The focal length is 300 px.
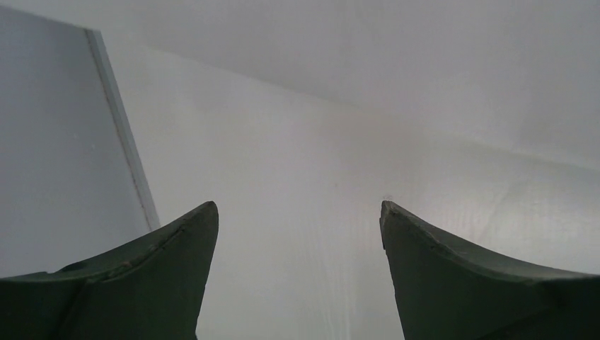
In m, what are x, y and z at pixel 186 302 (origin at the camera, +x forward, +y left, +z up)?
(0.107, 0.041, -0.047)

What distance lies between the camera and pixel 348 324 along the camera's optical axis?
280 mm

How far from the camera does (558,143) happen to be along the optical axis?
0.187 meters

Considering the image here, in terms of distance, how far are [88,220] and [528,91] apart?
1.235 ft

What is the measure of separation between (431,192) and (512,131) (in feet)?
0.206

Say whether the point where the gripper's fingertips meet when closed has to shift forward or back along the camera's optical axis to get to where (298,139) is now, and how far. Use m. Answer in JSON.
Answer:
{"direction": "forward", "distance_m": 0.081}

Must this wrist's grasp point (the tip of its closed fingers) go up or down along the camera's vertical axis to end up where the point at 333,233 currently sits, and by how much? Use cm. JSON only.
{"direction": "down", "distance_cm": 3.3}

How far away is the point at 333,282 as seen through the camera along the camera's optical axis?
268 mm

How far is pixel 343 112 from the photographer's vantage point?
0.215m

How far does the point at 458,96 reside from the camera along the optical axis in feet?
0.630

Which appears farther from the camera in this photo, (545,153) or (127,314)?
(545,153)

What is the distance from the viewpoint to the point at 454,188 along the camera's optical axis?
0.697 ft

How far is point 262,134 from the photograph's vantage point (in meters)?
0.237

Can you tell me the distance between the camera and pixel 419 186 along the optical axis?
219 mm

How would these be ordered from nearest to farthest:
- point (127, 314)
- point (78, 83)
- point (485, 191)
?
1. point (127, 314)
2. point (485, 191)
3. point (78, 83)

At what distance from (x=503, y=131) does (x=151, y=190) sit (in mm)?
291

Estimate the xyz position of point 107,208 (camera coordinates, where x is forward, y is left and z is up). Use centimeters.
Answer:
(31.4, 20.2, -3.9)

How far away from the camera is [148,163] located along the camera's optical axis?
277 mm

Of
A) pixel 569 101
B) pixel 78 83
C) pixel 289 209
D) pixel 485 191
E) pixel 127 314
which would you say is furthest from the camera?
pixel 78 83

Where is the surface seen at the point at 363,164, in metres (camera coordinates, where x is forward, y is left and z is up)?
(0.224, -0.046, 0.005)

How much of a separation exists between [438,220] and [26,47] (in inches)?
14.06

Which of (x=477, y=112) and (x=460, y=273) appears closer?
(x=460, y=273)

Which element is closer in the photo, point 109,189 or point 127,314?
point 127,314

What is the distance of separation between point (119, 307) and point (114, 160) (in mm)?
300

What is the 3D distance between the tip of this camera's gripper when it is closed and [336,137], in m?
0.089

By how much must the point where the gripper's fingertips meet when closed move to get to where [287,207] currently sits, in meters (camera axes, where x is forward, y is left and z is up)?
(0.104, 0.010, -0.013)

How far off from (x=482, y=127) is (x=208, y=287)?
0.284 metres
